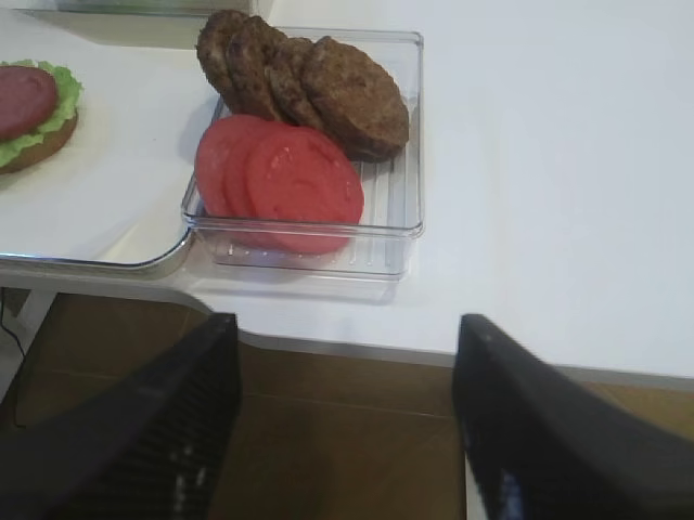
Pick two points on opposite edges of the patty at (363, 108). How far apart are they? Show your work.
Actual span ≈ 9.4 cm
Edges: (315, 44), (397, 152)
Span in the image = √((397 - 315)² + (152 - 44)²) = 136 px
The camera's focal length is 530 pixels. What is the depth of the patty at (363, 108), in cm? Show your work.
Depth = focal length · actual span / span in the image = 530 · 9.4 / 136 = 36.6 cm
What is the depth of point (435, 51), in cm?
46.7
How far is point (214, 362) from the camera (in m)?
0.109
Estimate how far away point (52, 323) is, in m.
1.219
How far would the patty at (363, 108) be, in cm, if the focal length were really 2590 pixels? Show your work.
Depth = focal length · actual span / span in the image = 2590 · 9.4 / 136 = 179.0 cm
